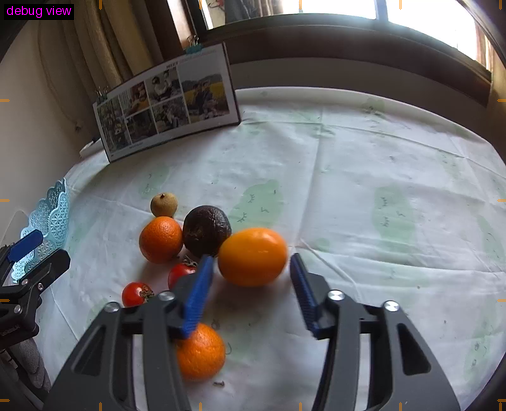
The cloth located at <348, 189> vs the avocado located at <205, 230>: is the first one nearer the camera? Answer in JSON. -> {"result": false}
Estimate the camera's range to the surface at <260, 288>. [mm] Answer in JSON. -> {"result_mm": 122}
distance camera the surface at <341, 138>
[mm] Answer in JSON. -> {"result_mm": 212}
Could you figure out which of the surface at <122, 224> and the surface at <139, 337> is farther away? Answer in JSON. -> {"result": "surface at <122, 224>"}
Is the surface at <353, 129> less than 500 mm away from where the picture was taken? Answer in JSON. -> {"result": true}
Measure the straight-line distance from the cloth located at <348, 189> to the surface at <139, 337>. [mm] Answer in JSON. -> {"result_mm": 216}
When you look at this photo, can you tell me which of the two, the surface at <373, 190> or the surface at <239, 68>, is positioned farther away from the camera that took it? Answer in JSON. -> {"result": "surface at <239, 68>"}
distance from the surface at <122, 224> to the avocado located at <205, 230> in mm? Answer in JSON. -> {"result_mm": 134}
